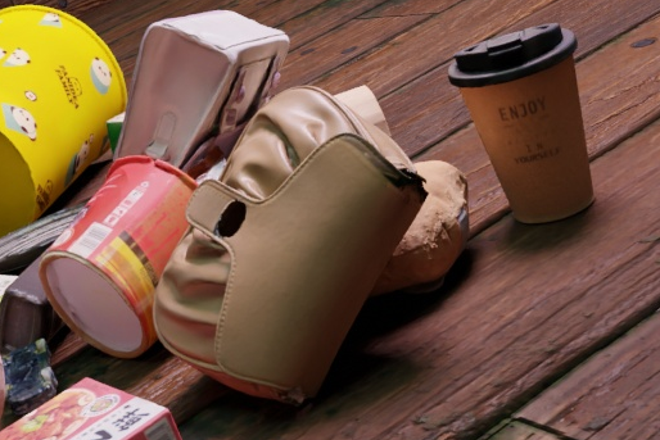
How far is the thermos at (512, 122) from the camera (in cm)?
86.3
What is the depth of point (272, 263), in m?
0.73
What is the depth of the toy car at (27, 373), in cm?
90.9
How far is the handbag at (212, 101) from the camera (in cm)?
109.3
